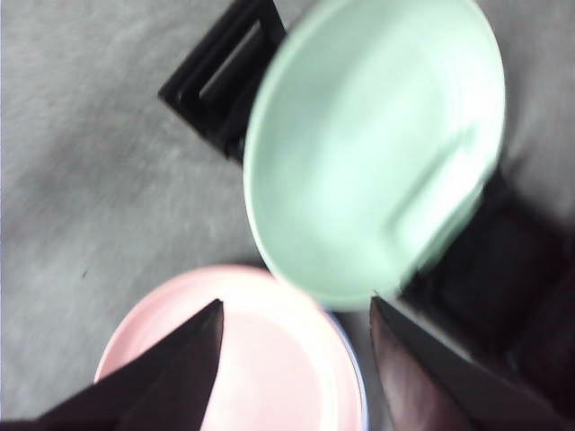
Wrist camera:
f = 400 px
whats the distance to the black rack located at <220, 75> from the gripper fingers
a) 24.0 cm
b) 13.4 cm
a
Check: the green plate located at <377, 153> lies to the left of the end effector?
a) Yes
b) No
b
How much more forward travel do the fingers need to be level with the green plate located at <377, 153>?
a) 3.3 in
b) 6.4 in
b
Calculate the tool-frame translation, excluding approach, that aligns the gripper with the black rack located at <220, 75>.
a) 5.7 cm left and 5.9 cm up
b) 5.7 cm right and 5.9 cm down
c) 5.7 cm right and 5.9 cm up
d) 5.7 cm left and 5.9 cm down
a
